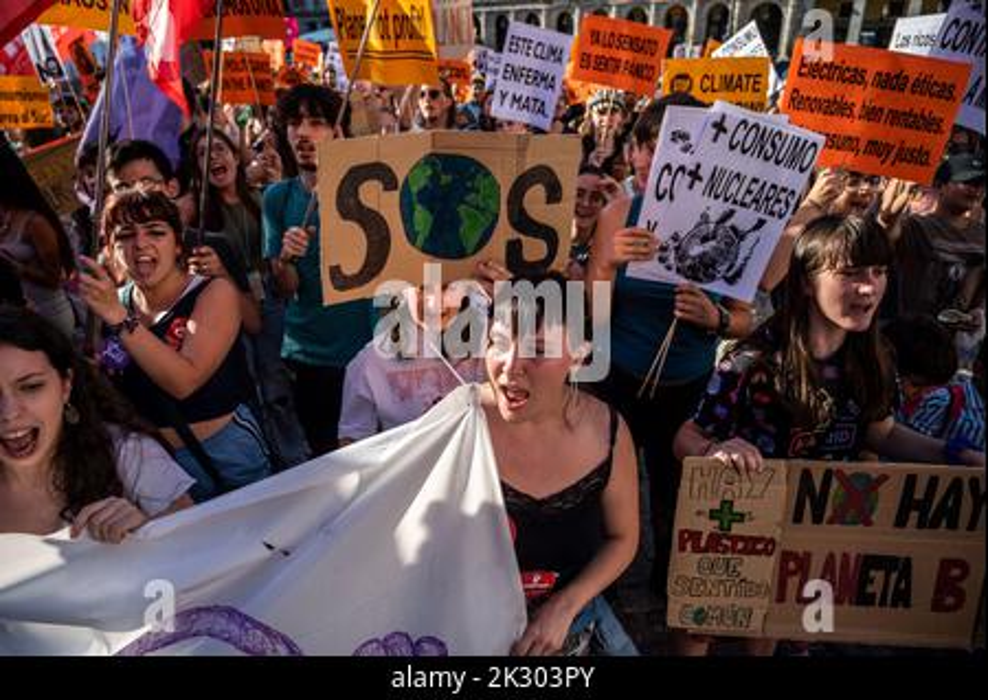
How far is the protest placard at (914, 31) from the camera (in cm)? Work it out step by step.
Edge pixels: (889, 49), (946, 14)
True span: about 46.0 cm
Span in pixels = sqrt((946 - 889)^2 + (49 - 14)^2) = 67 px
Focal length: about 730 px
Distance from the camera = focal length * true span / span in pixels = 730 * 46.0 / 67 = 501.2 cm
